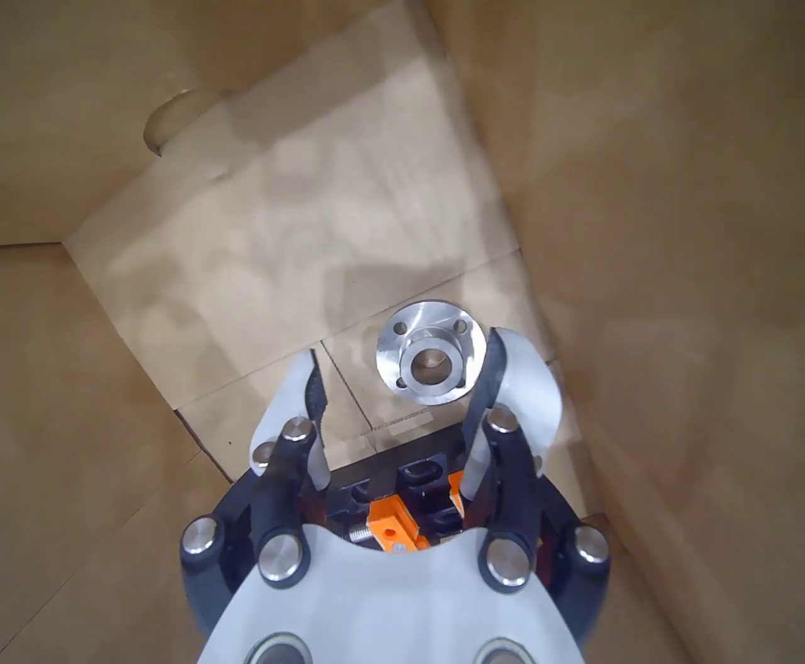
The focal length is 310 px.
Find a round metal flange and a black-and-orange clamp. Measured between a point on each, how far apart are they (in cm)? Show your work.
Round metal flange: pixel (430, 359), depth ≈ 16.6 cm
Black-and-orange clamp: pixel (398, 505), depth ≈ 15.8 cm
Gap in the image plane ≈ 7.6 cm
Depth gap = 16.6 - 15.8 = 0.8 cm
Distance = √(gap in the image plane² + depth gap²) = √(7.6² + 0.8²) = 7.6 cm
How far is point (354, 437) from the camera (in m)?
0.192
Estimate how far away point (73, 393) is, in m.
0.144
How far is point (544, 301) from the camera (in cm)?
14.8
